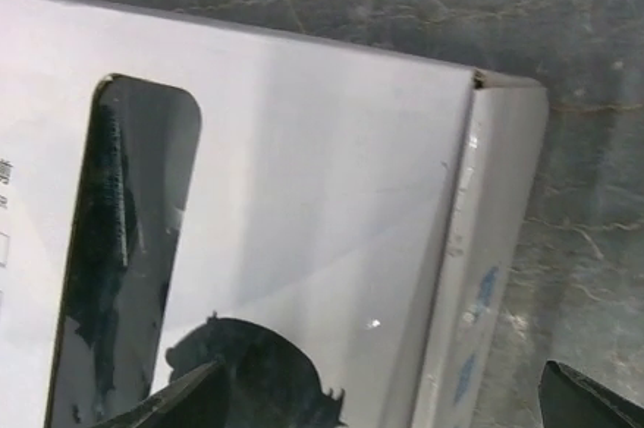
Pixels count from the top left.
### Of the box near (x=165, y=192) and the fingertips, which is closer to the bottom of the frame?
the fingertips

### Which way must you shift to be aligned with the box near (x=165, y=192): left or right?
left

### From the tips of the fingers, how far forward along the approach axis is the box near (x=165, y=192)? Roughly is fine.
0.05 m

